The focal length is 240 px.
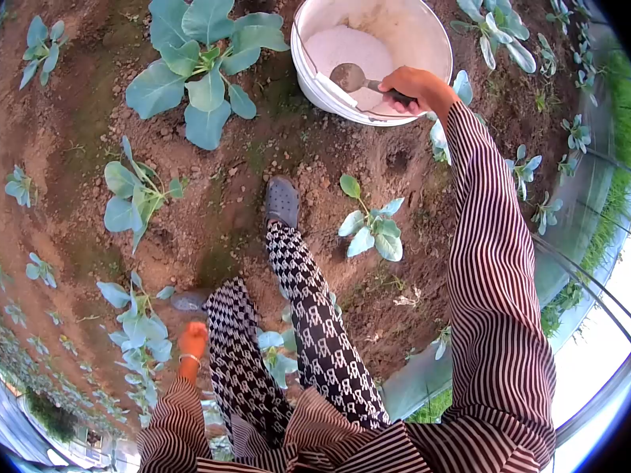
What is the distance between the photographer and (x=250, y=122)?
62.3 cm

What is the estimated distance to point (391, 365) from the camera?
5.459ft

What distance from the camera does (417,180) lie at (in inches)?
34.06

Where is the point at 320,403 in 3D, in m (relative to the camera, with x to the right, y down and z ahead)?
(0.016, 0.312, 0.374)

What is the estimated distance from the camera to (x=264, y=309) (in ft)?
3.22

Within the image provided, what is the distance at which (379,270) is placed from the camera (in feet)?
3.72

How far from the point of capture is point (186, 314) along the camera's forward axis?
982mm

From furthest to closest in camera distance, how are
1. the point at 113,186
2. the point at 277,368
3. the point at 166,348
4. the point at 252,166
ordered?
the point at 277,368
the point at 166,348
the point at 252,166
the point at 113,186

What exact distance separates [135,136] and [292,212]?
1.856ft

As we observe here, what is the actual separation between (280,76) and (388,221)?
54.2 centimetres

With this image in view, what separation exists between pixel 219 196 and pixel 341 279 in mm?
582

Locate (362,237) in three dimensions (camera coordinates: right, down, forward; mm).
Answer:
(145, 4, 734)

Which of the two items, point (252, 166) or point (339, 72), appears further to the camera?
point (252, 166)

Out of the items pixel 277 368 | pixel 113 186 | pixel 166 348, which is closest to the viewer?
pixel 113 186

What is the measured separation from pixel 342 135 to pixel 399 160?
241mm

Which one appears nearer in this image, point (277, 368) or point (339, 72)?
point (339, 72)

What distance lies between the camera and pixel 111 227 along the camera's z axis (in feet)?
1.74

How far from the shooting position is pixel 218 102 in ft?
1.22

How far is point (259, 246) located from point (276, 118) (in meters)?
0.48

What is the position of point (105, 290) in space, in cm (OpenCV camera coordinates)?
(-74.4, 20.8, 60.6)

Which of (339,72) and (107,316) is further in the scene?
(107,316)

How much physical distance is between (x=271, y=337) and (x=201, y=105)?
91.9 cm

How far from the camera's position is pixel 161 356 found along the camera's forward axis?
877 millimetres
